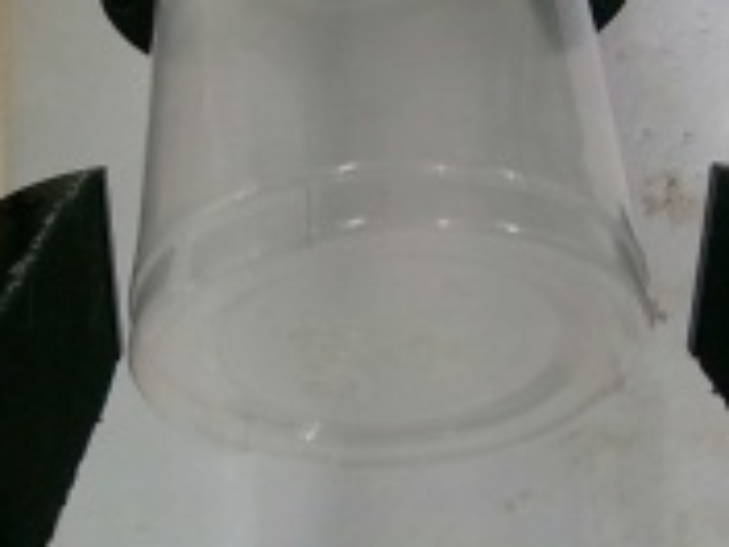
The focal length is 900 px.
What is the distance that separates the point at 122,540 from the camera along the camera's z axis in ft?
0.708

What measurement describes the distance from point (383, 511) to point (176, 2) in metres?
0.148

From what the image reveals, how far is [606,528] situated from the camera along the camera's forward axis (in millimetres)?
229

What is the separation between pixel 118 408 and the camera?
220 millimetres

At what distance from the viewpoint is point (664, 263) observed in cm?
24.1

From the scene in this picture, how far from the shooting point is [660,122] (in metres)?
0.247

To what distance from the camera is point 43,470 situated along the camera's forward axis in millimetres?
84

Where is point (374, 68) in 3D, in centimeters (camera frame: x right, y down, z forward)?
(0.1, -2.3, 10.0)

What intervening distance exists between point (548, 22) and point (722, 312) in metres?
0.040

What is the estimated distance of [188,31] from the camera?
107 millimetres

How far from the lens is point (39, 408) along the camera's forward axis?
3.27 inches

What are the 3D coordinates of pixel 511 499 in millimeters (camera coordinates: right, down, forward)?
(35, 54, 227)

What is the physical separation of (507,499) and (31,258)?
169 mm

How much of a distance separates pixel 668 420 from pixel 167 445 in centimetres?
12.4

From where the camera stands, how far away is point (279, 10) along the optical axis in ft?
0.335

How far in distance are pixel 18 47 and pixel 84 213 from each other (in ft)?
0.519

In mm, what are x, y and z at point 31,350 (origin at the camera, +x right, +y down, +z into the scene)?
(-30, 7, 80)
